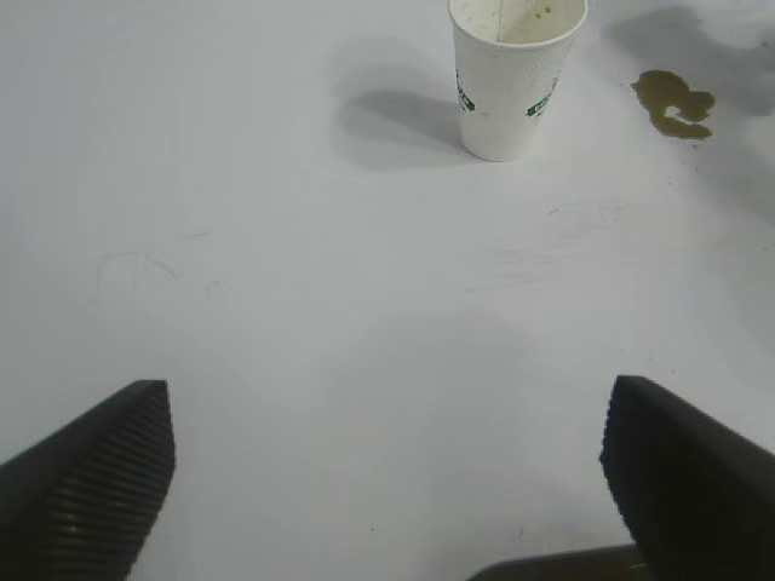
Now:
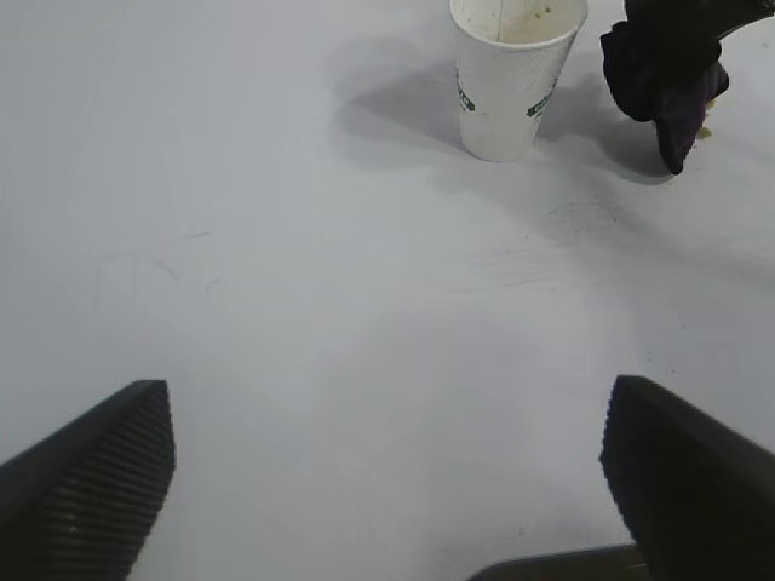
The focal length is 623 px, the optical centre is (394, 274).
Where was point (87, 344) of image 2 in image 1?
[88, 344]
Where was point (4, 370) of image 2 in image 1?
[5, 371]
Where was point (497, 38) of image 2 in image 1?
[497, 38]
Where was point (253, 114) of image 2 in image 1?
[254, 114]
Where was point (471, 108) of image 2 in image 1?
[471, 108]
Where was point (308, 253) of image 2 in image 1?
[308, 253]
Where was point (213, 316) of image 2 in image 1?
[214, 316]
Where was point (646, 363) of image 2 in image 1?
[646, 364]
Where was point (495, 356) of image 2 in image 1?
[496, 356]
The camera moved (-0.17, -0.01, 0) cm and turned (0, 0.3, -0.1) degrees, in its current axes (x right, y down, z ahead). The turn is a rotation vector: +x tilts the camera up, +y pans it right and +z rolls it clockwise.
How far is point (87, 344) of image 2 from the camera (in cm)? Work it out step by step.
Match in image 1: (88, 344)
Lens distortion: small
Corrected for the turn = (88, 344) rotated by (0, -0.3, 0.1) degrees = (84, 344)
Shift in x = 84 - 87 = -3 px, too small to triangulate
Depth by eye ≈ 41.1 cm
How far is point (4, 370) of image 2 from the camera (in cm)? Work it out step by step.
Match in image 1: (5, 371)
Lens distortion: small
Corrected for the turn = (5, 371) rotated by (0, -0.3, 0.1) degrees = (0, 371)
Shift in x = 0 - 4 = -4 px, too small to triangulate
Depth by eye ≈ 40.3 cm
